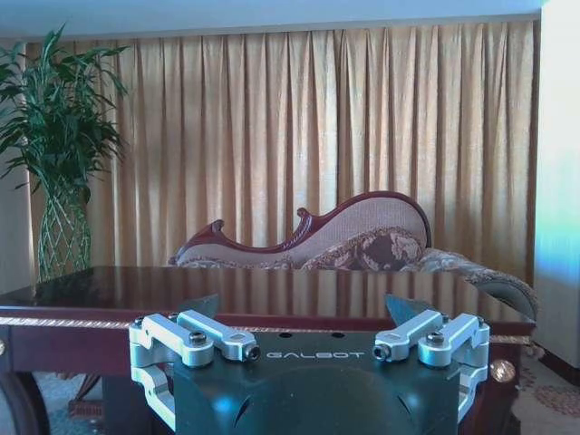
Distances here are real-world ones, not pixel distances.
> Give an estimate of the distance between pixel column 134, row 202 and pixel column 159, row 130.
Best guess: 0.64 m.
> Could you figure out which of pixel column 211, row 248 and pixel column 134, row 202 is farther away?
Looks like pixel column 134, row 202.
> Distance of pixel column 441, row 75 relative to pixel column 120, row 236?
Roughly 2.91 m in a straight line.
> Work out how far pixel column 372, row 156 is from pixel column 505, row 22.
Roughly 1.40 m.
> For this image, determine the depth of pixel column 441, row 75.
Close to 2.74 m.
